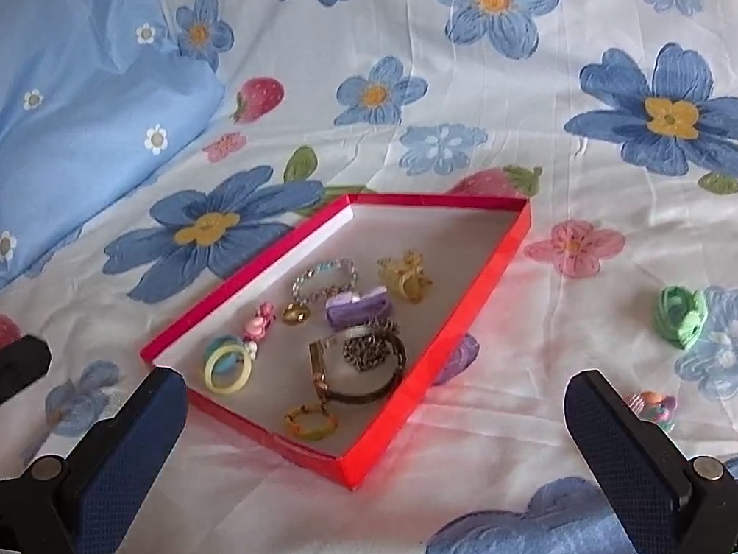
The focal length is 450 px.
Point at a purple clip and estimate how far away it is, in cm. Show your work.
Pixel: (349, 308)
Edges: (326, 316), (390, 299)
Size in the image = sqrt((390 - 326)^2 + (316 - 299)^2) = 66 px
Real size: about 5.0 cm
Distance from the camera = focal length * real size / size in the image = 450 * 5.0 / 66 = 34.1 cm
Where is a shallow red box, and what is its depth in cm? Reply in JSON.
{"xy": [467, 238], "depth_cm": 39.7}
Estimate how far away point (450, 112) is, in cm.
60.6
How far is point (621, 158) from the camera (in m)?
0.448
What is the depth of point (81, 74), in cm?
72.2
